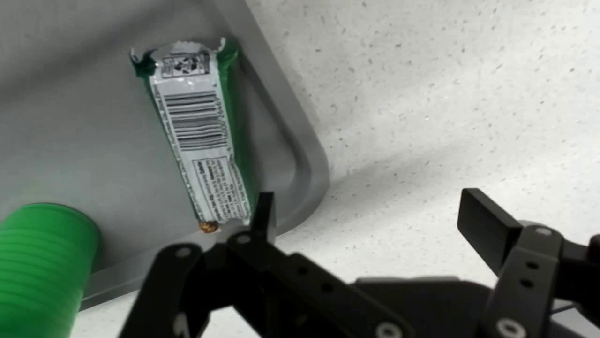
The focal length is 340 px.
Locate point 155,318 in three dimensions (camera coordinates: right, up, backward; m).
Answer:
(-0.034, -0.036, -0.080)

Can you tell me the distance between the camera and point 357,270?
1.022ft

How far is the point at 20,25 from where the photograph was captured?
0.527 feet

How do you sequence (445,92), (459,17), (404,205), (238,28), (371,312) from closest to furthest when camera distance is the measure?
(371,312) < (238,28) < (459,17) < (445,92) < (404,205)

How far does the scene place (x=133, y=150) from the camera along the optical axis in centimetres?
20.8

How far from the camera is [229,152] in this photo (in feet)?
0.604

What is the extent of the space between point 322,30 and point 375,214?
0.148 metres

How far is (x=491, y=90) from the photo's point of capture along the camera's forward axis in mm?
208

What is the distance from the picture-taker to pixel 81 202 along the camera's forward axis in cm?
23.0

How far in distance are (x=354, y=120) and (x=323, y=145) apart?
2.5cm

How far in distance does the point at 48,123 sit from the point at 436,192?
0.256m

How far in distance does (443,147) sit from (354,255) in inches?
4.82

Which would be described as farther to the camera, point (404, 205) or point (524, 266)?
point (404, 205)

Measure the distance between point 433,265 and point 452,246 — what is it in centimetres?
2.9

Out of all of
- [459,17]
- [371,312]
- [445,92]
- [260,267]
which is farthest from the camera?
[445,92]

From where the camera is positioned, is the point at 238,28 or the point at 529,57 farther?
the point at 529,57

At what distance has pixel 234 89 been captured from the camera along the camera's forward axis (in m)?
0.174

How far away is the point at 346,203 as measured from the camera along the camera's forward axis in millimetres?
257

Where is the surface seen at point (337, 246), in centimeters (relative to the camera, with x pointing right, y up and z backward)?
(2.9, -6.9, -28.8)

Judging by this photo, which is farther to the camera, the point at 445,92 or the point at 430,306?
the point at 445,92

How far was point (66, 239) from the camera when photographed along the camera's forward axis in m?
0.216

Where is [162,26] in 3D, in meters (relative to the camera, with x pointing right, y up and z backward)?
(-0.068, 0.067, -0.166)

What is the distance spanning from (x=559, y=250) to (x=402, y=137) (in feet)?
0.424
